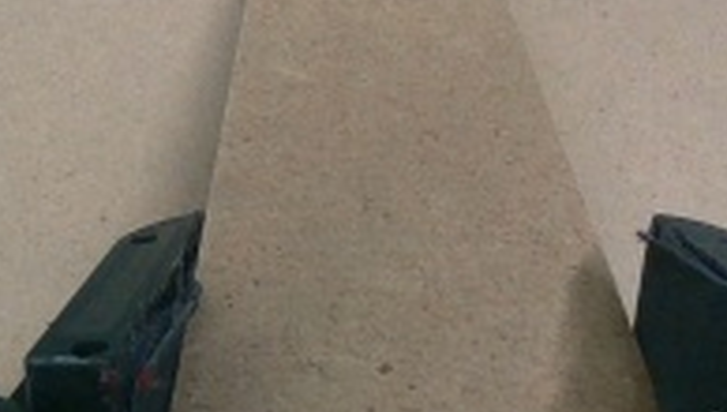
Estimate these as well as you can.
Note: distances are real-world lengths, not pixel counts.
The segment joining the spot at (207,234) and the spot at (140,275) has a length of 0.5 inches.
Of the two, the spot at (316,28) and the spot at (140,275), the farther is the spot at (316,28).
The photo places the spot at (237,312) at a depth of 3.3 inches.
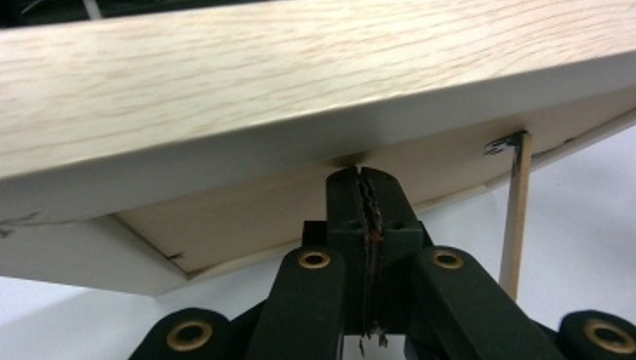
The segment joining the spot at (101,322) and the spot at (489,261) has a length of 9.5 inches.
Of the two, the spot at (252,51) and the spot at (489,261), the farther is the spot at (489,261).
The photo places the spot at (129,293) at a depth of 7.9 inches.
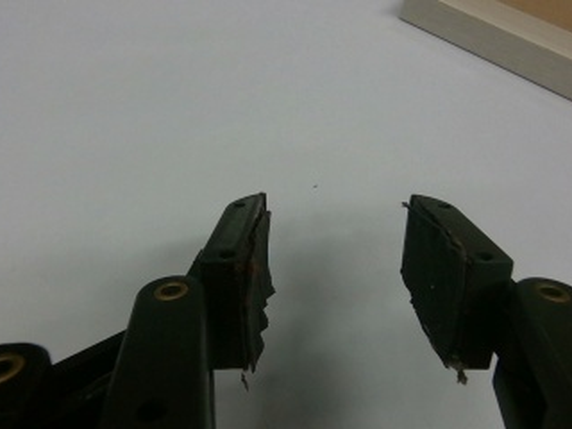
The segment joining the spot at (431,236) and the spot at (49,229) has a length of 5.4 inches.
Of the two, the spot at (424,367) and the spot at (444,258), the farther is the spot at (424,367).
The photo places the spot at (360,68) at a depth of 7.9 inches.
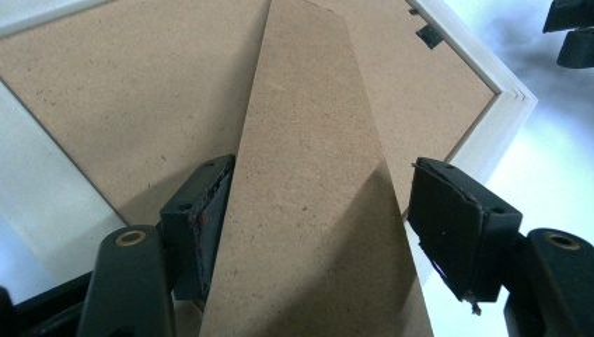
The segment joining the spot at (465,211) and the spot at (39,216) has a length of 4.8 inches.
Of the two, the spot at (230,304) and the spot at (39,216), the farther is the spot at (39,216).
The photo places the spot at (285,208) at a depth of 3.1 inches.
